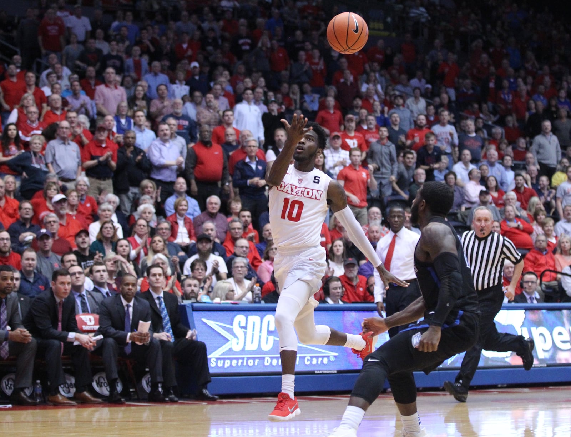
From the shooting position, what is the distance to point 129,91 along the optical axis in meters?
17.6

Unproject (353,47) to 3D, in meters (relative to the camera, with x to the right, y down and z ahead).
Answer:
(0.92, -2.33, 10.68)

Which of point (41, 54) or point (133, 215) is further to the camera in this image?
point (41, 54)

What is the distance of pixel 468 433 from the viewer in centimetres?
707

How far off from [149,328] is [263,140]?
778 cm

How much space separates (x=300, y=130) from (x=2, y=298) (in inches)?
211

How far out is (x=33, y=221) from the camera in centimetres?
1338

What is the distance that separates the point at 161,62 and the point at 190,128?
261 centimetres

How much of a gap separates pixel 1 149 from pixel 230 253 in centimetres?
459

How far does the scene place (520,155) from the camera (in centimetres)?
2195

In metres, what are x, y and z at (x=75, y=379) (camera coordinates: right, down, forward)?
(-2.75, 2.11, 10.25)

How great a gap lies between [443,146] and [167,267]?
32.0ft

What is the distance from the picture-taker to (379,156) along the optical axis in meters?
18.0

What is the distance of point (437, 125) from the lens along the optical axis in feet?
66.6

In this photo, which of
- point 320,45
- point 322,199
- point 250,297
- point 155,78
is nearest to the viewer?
point 322,199

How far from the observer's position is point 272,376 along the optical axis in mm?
11109

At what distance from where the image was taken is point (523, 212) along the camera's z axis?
60.4 feet

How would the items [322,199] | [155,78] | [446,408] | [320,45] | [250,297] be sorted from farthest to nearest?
[320,45], [155,78], [250,297], [446,408], [322,199]

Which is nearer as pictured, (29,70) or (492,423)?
(492,423)

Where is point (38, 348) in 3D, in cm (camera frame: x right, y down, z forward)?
(-323, 170, 1019)

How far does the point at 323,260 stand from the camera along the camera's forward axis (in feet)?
24.8

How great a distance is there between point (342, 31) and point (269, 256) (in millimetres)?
4677

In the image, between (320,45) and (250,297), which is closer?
(250,297)
